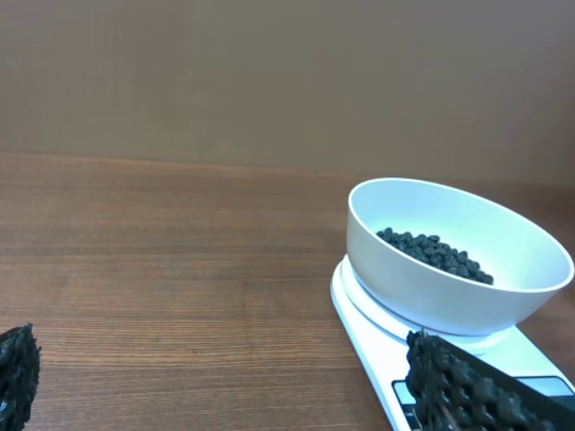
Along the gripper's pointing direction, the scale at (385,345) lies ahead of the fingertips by 155 millimeters.
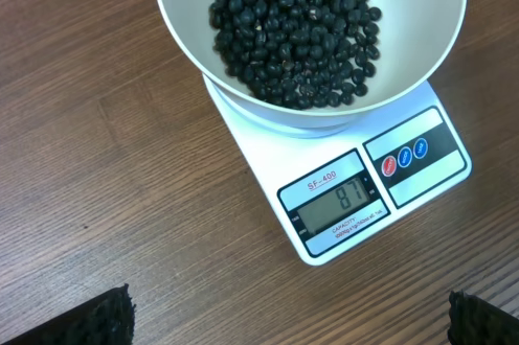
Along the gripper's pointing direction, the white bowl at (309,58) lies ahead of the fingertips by 168 millimeters.
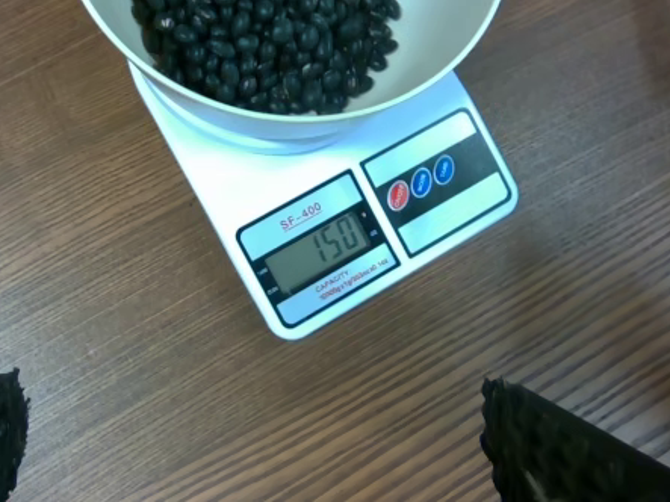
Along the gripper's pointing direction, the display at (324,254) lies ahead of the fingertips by 145 millimeters.
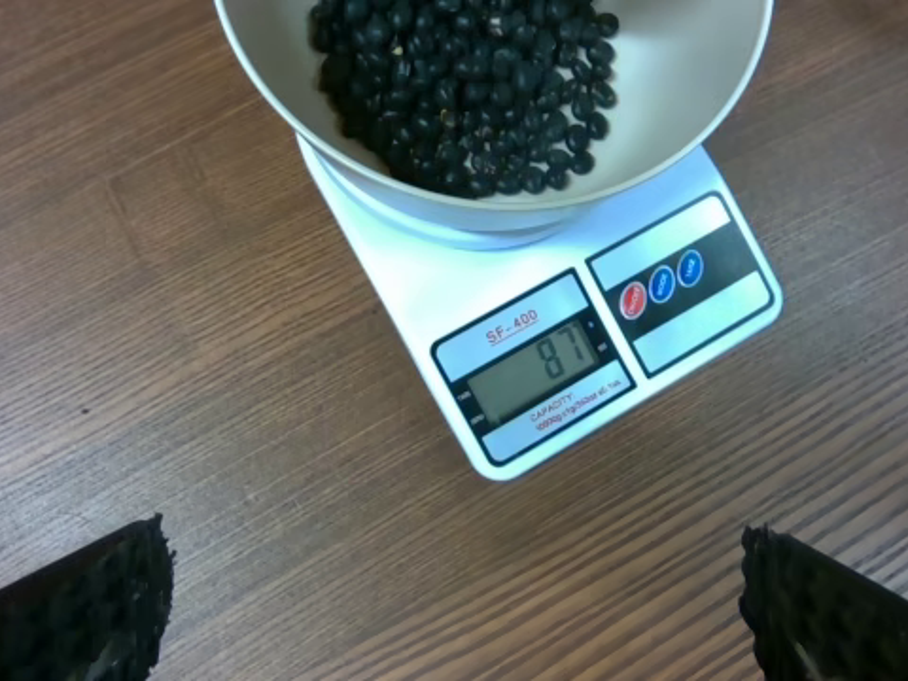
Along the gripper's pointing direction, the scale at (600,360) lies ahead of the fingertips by 151 millimeters.
